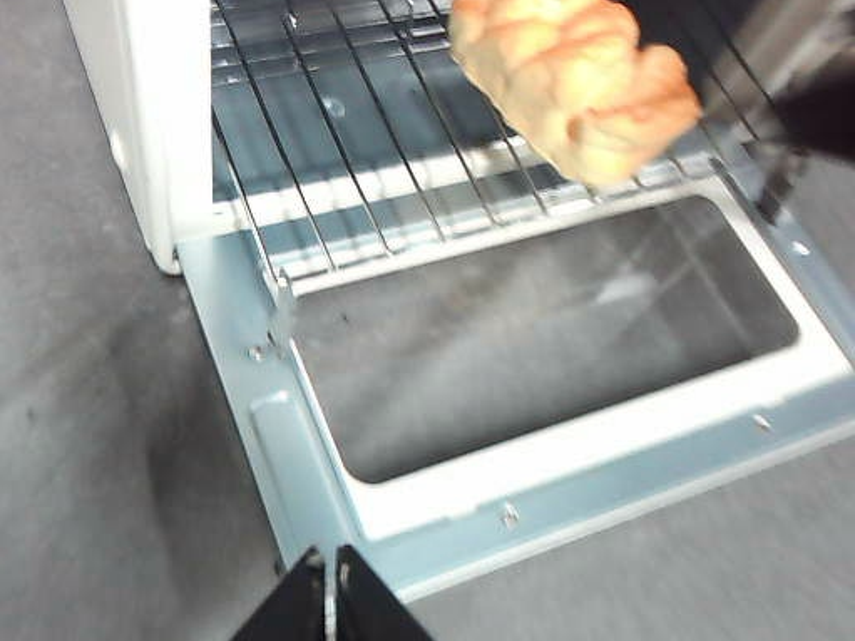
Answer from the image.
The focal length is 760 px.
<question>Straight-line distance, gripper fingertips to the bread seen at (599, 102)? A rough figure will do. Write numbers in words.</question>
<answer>Two hundred twenty-four millimetres</answer>
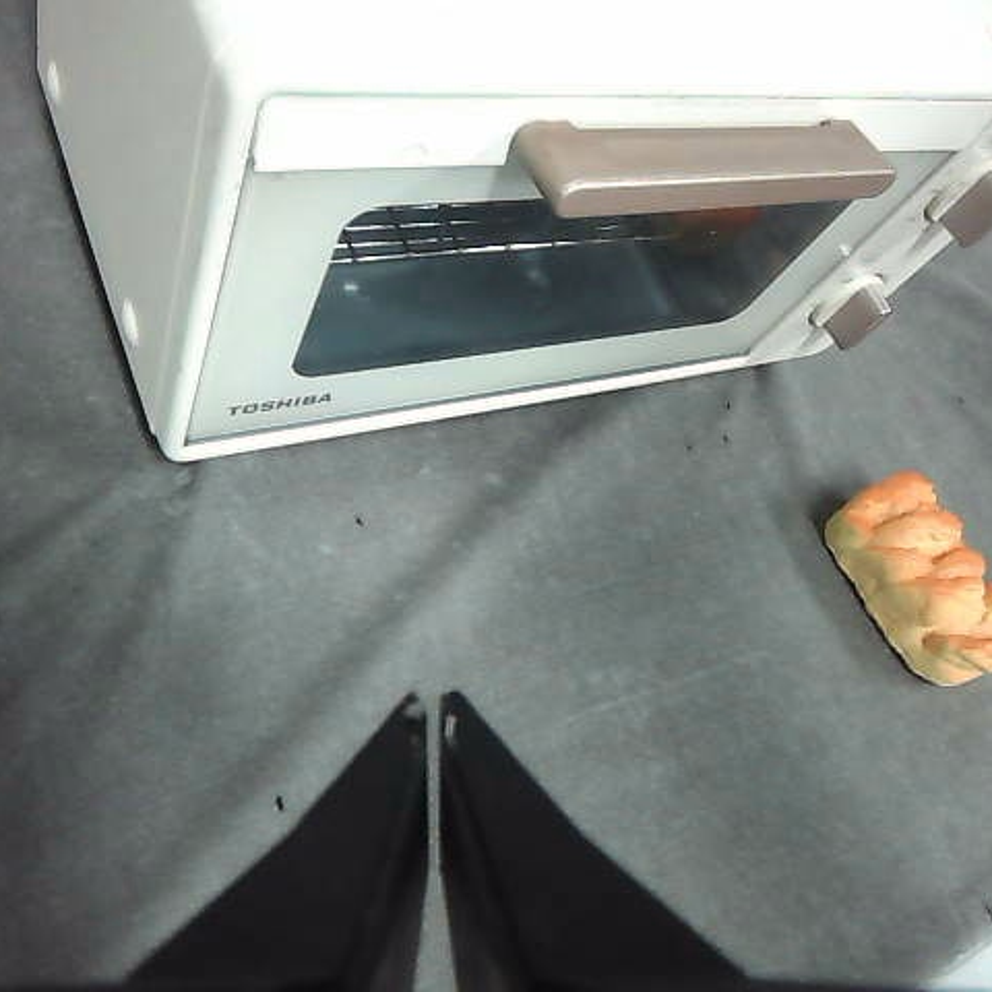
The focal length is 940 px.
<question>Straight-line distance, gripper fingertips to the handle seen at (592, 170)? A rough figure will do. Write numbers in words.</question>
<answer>One hundred seventy-three millimetres</answer>
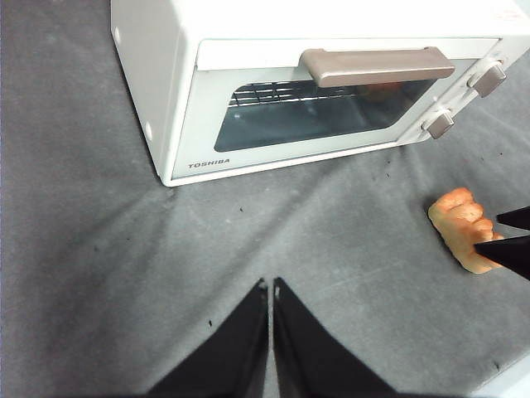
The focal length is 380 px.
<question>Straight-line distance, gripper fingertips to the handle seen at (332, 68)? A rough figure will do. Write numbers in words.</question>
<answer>One hundred seventy-three millimetres</answer>
